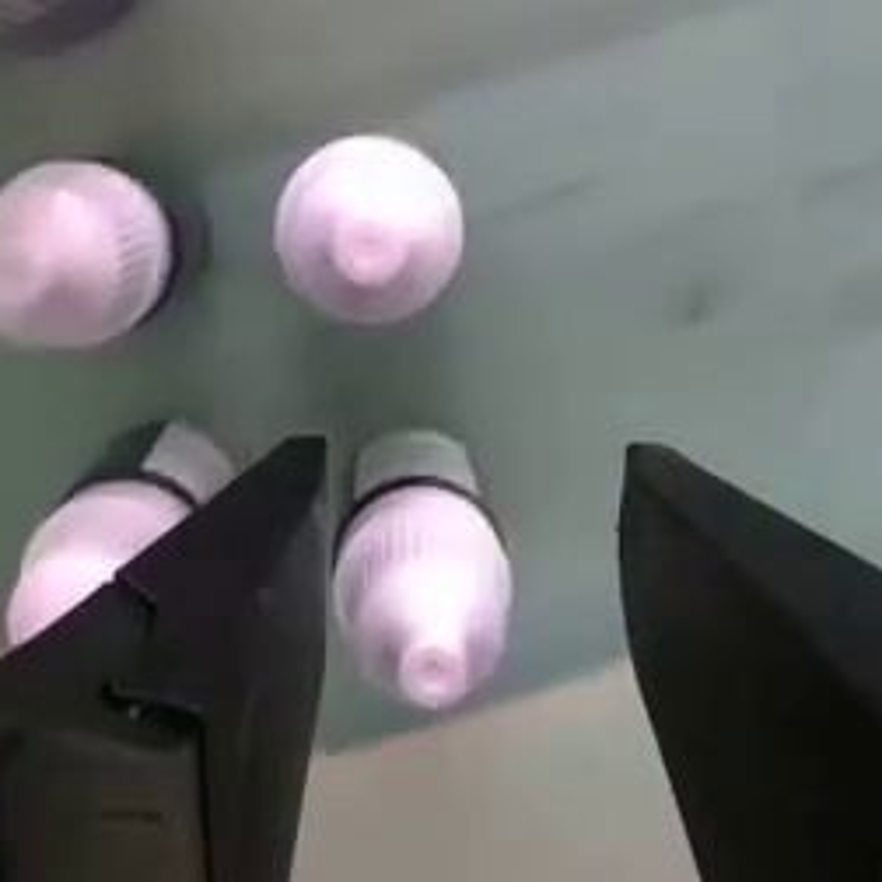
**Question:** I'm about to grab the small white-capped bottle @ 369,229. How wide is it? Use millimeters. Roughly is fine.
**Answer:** 17mm

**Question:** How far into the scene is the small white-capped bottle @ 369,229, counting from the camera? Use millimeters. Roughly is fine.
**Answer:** 97mm

